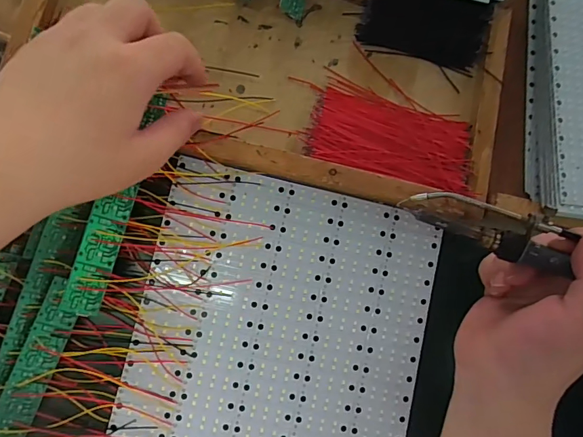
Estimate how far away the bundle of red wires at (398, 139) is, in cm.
36.6
